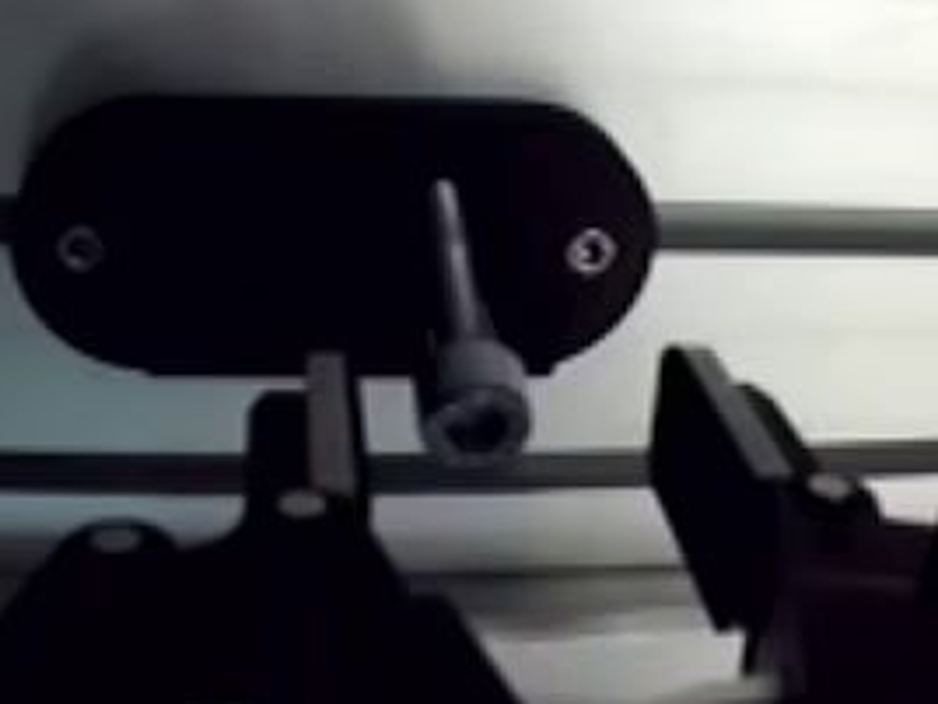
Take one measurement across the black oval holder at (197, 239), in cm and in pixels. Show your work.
Physical size ~ 10.4 cm
Edges: (11, 232), (655, 244)
Apparent size = sqrt((655 - 11)**2 + (244 - 232)**2) = 644 px
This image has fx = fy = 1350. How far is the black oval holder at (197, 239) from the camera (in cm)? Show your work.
Depth = focal length * physical size / apparent size = 1350 * 10.4 / 644 = 21.8 cm
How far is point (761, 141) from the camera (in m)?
0.22
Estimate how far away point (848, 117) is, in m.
0.22
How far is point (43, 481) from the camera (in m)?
0.24
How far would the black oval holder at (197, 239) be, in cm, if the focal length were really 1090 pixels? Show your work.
Depth = focal length * physical size / apparent size = 1090 * 10.4 / 644 = 17.6 cm
